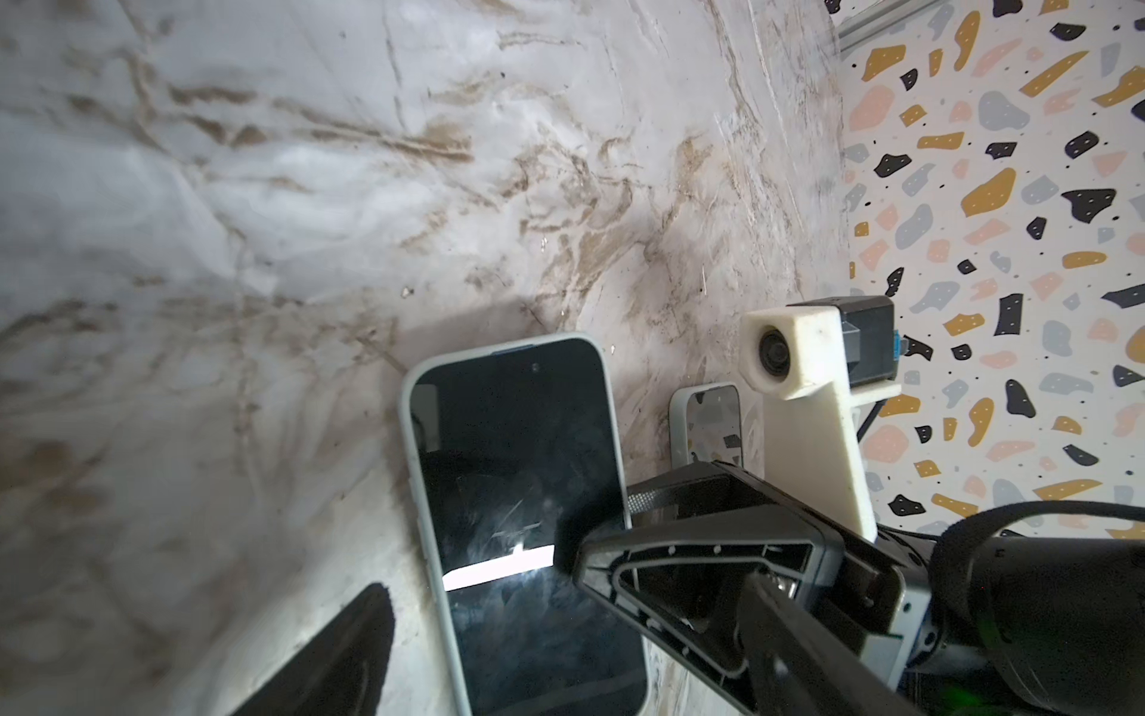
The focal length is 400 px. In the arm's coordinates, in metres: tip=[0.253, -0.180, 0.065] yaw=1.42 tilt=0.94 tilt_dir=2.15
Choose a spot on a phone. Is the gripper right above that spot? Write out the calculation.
Phone: at (513, 471)
Going straight down, the gripper lands at: (467, 556)
Error right in the picture ≈ 0.014 m
Error up in the picture ≈ 0.023 m
Picture right, in the arm's axes = (cos(yaw), sin(yaw)) = (cos(1.42), sin(1.42)) = (0.150, 0.989)
Picture up, in the arm's axes = (-sin(yaw), cos(yaw)) = (-0.989, 0.150)
Move = error right × picture right + error up × picture up = 0.014 × (0.150, 0.989) + 0.023 × (-0.989, 0.150) = (-0.021, 0.017) m
Goal = tip + move = (0.253, -0.180) + (-0.021, 0.017) = (0.232, -0.163) m
Length of the move = √((-0.021)² + 0.017²) = 0.027 m
Lined up (within 0.02 m)? 0.027 ≥ 0.02, so no
